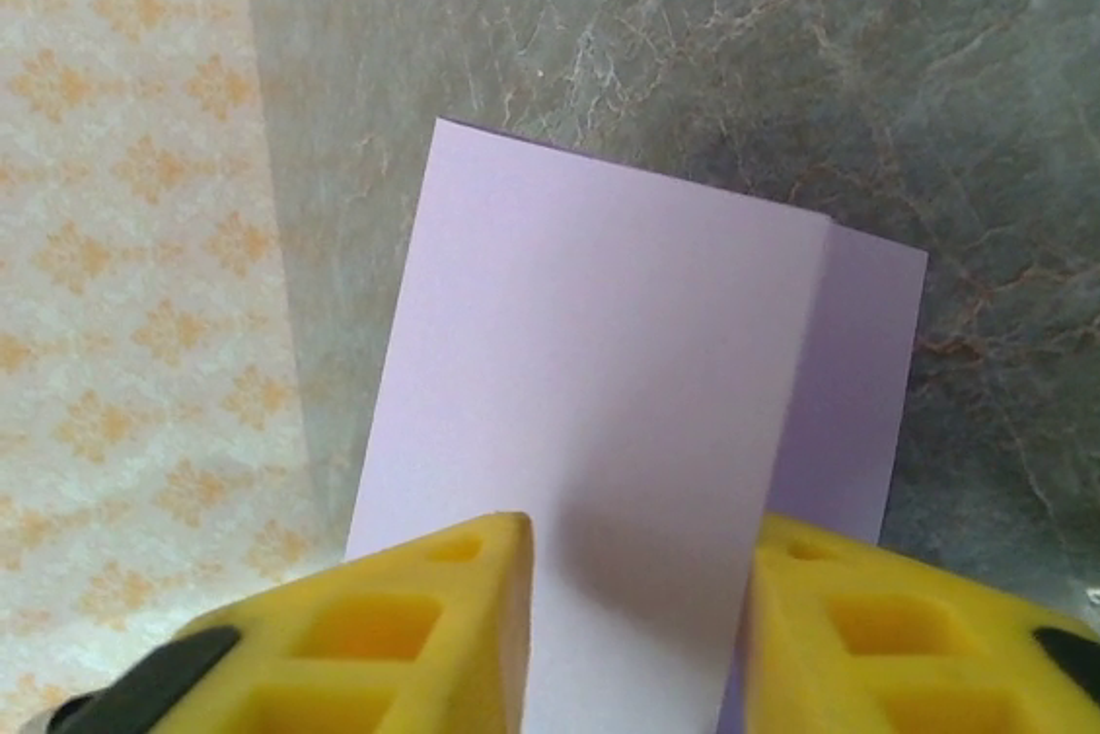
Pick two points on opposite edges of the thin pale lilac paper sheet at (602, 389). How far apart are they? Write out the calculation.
True size ~ 6.8 cm
Endpoints: (527, 690), (656, 176)
Apparent size = sqrt((656 - 527)**2 + (690 - 176)**2) = 530 px
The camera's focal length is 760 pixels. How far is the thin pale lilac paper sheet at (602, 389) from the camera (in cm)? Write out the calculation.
Distance = focal length * true size / apparent size = 760 * 6.8 / 530 = 9.8 cm
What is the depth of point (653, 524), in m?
0.087
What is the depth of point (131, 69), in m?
0.656
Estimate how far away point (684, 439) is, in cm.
8.6
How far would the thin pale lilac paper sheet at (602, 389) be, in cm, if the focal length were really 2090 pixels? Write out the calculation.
Distance = focal length * true size / apparent size = 2090 * 6.8 / 530 = 26.8 cm
